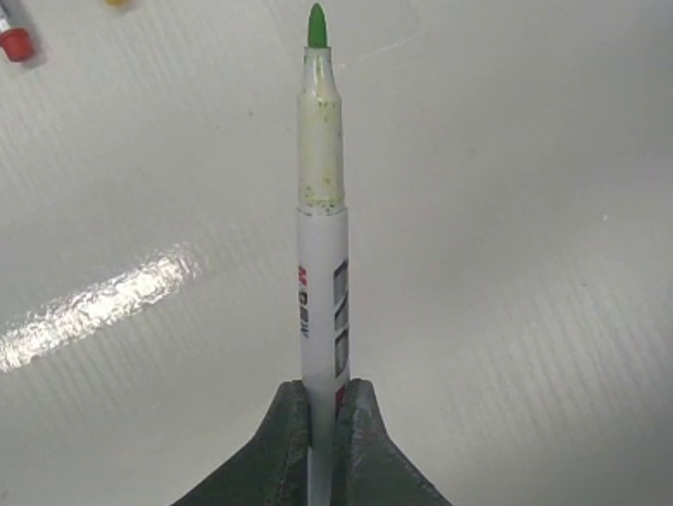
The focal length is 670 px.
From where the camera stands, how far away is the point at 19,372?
24.4 centimetres

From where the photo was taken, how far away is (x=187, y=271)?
245mm

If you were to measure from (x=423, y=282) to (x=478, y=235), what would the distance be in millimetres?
27

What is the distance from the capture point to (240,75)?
243 millimetres

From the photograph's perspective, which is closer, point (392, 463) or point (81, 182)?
point (392, 463)

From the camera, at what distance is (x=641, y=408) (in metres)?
0.252

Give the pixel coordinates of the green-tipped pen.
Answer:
[321,208]

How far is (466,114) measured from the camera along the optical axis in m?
0.246

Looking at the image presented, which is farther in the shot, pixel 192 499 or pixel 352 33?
pixel 352 33

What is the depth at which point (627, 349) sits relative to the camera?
25.1 cm

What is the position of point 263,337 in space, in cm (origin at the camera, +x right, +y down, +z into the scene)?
(-2.7, 3.1, 24.7)

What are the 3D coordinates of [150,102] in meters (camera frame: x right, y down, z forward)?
(-0.065, -0.053, 0.242)

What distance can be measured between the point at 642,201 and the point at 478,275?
0.226 ft

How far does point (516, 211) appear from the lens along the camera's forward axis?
0.248m

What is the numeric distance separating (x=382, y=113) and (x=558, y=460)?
14.7 cm

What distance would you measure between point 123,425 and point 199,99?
121mm

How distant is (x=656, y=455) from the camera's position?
0.253 metres
